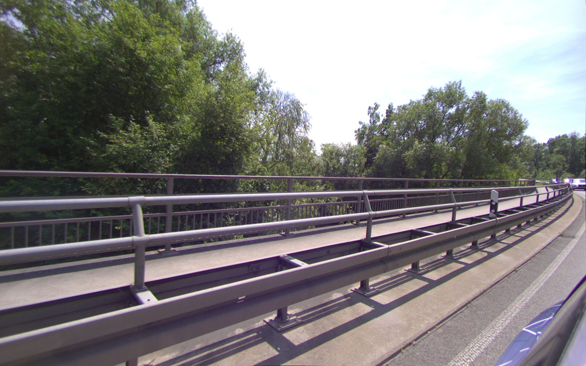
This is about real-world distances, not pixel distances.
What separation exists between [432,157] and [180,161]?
28955 millimetres

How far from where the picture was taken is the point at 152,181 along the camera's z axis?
919 cm

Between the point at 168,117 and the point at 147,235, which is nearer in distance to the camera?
the point at 147,235

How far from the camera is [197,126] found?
997 centimetres

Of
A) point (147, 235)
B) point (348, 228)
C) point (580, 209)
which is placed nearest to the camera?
point (147, 235)

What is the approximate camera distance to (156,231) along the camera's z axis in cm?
873

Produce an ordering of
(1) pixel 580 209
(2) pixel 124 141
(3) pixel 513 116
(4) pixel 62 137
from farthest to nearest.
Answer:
(3) pixel 513 116, (1) pixel 580 209, (4) pixel 62 137, (2) pixel 124 141

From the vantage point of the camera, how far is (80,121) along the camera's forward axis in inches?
363

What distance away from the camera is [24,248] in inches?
315

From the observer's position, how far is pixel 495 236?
7254 mm

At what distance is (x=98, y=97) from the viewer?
9.66m

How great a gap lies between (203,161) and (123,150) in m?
2.91

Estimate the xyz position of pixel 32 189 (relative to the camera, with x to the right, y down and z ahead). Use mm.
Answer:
(-6709, 249, 7931)

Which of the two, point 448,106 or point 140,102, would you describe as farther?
point 448,106

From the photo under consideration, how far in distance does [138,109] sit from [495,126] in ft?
119

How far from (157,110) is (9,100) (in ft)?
12.8

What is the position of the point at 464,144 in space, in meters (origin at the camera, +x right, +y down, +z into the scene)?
(21.17, -4.07, 36.68)

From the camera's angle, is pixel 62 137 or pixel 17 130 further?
pixel 62 137

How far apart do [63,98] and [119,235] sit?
445cm

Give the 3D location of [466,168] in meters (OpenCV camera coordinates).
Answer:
(20.72, -1.25, 35.47)

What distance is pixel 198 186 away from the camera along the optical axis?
35.4 ft

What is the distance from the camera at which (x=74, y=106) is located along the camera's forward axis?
30.7 feet

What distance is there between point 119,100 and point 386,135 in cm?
4204
